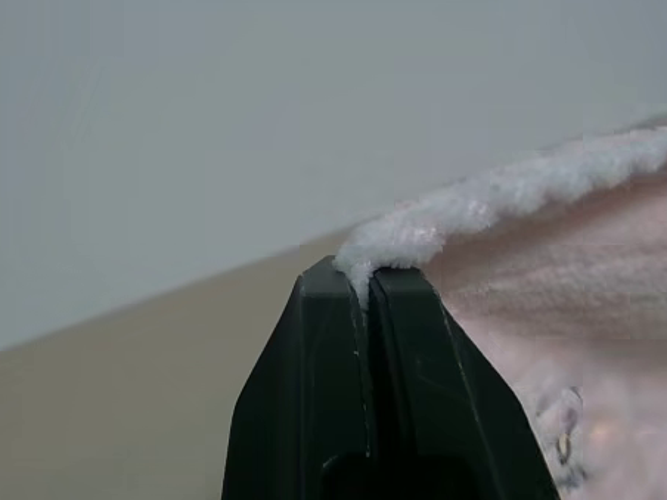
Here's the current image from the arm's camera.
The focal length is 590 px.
depth order the spot at pixel (593, 283) vs the spot at pixel (425, 301) - farther: The spot at pixel (593, 283)
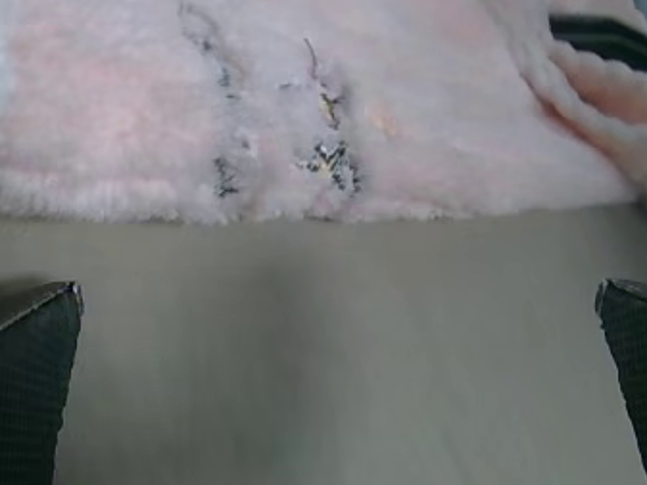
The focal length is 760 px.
depth order the spot at pixel (14, 23) vs the spot at pixel (212, 46) - farther: The spot at pixel (212, 46)
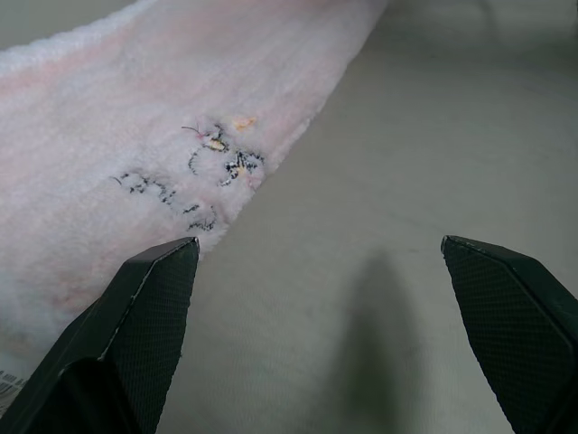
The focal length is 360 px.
depth order the spot at pixel (372, 187) vs the spot at pixel (48, 317) - farther: The spot at pixel (372, 187)
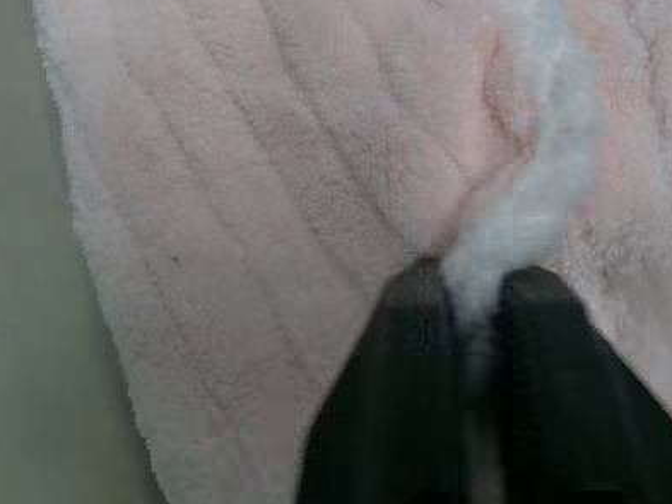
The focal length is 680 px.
depth order the spot at pixel (289, 327) vs the spot at pixel (67, 470) - farther: The spot at pixel (67, 470)
